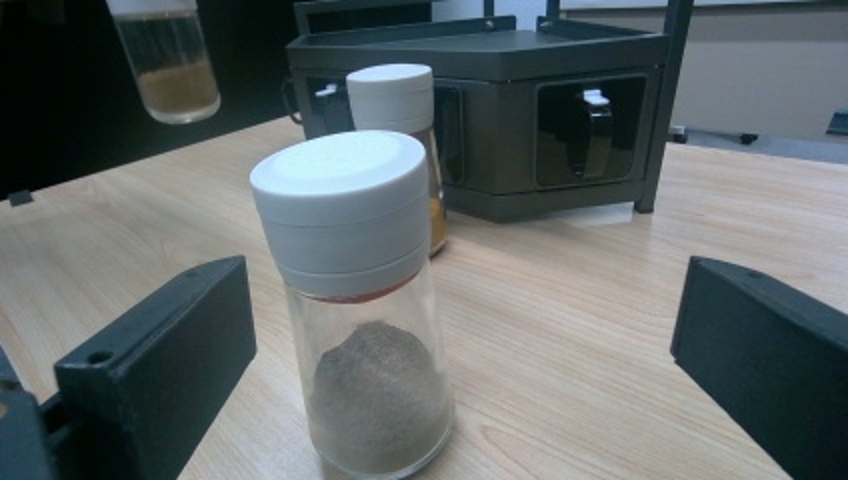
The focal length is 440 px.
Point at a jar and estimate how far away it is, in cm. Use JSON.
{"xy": [341, 187], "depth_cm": 12.9}
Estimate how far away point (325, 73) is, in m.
0.45
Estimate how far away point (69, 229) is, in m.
0.47
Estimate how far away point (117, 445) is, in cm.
6.1
